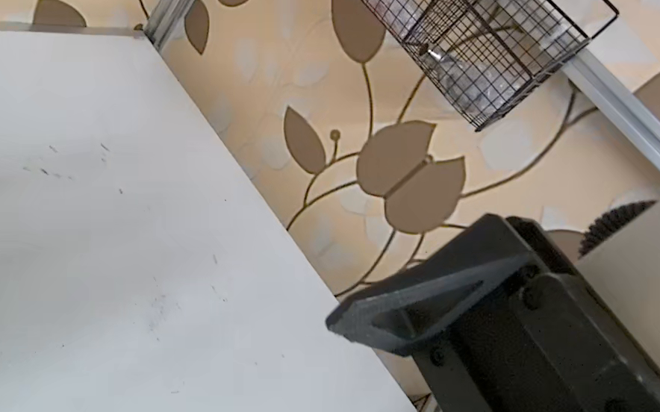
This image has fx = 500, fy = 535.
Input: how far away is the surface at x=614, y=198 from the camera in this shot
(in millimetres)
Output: around 656 millimetres
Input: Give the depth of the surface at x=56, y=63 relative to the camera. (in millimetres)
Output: around 618 millimetres
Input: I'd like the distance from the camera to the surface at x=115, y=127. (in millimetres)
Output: around 629 millimetres
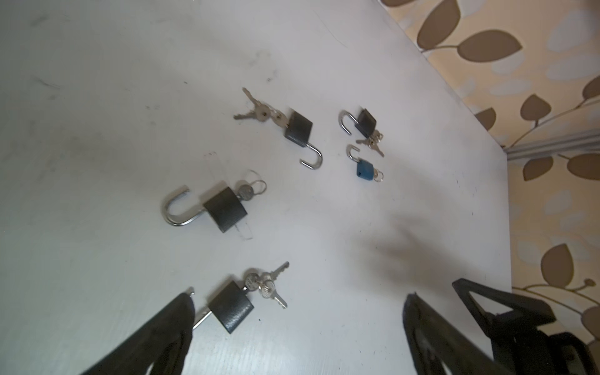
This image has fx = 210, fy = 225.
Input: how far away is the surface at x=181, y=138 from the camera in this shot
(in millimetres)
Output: around 195 millimetres
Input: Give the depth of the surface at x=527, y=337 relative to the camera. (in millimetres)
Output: around 220 millimetres
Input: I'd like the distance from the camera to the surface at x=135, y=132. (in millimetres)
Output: around 177 millimetres
